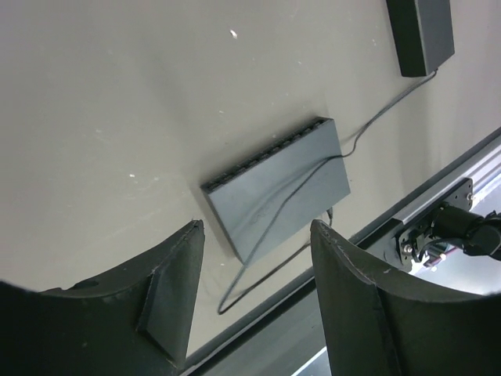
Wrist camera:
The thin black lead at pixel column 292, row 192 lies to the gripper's right.
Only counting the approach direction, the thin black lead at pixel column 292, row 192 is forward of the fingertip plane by 13 centimetres.
